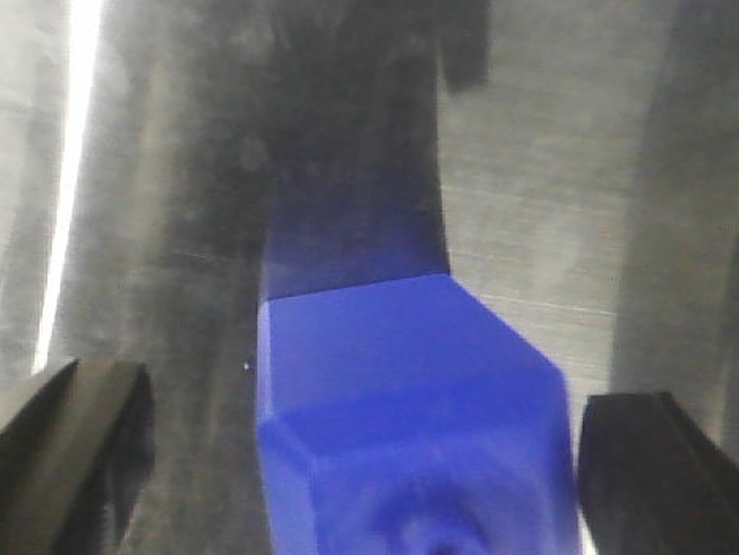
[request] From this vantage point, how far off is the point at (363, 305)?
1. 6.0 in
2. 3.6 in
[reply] 1
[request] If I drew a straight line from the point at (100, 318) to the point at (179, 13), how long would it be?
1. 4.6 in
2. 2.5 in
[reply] 2
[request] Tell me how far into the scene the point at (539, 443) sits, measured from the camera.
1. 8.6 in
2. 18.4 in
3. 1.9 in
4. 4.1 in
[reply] 4
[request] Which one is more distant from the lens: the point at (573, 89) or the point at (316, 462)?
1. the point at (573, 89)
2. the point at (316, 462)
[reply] 1
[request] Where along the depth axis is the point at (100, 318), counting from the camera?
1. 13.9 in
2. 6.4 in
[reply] 2
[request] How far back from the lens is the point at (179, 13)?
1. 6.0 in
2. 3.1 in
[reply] 1
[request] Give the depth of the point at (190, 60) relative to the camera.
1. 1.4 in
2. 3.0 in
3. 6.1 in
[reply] 3
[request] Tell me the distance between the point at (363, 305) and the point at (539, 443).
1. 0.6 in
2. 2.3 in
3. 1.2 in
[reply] 2
